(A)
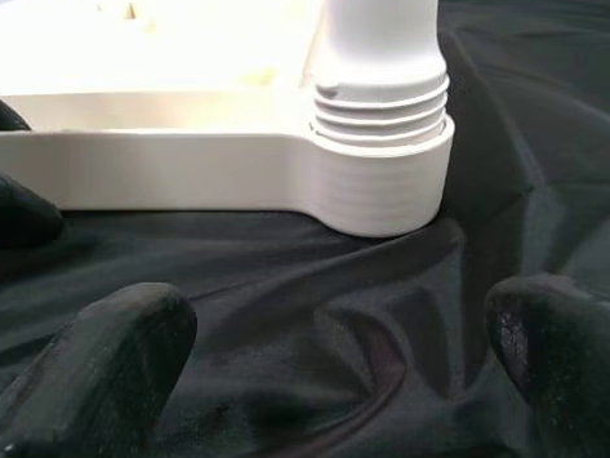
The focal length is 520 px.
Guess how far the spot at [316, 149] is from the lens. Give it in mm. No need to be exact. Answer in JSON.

{"value_mm": 197}

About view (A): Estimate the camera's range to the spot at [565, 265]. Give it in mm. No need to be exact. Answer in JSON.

{"value_mm": 189}

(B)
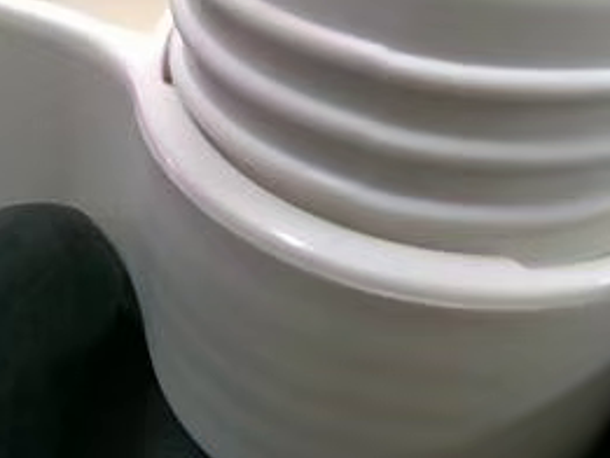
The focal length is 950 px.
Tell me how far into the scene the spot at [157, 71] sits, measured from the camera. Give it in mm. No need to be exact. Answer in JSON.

{"value_mm": 74}

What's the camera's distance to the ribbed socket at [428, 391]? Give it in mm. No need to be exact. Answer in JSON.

{"value_mm": 70}

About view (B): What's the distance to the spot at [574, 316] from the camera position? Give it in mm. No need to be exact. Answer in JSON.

{"value_mm": 66}

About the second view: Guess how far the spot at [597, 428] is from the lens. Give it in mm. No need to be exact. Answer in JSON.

{"value_mm": 87}

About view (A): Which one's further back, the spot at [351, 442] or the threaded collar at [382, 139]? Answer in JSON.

{"value": "threaded collar at [382, 139]"}

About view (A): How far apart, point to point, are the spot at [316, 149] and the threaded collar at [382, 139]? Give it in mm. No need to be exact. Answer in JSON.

{"value_mm": 26}

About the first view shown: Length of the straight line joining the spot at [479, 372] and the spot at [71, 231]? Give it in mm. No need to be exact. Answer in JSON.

{"value_mm": 180}

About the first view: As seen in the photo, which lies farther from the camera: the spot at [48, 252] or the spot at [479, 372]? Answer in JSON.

{"value": "spot at [48, 252]"}

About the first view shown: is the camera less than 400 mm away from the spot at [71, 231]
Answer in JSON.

{"value": true}

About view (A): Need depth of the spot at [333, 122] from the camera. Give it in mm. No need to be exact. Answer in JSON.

{"value_mm": 183}

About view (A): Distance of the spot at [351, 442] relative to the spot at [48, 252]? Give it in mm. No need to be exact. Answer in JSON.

{"value_mm": 156}

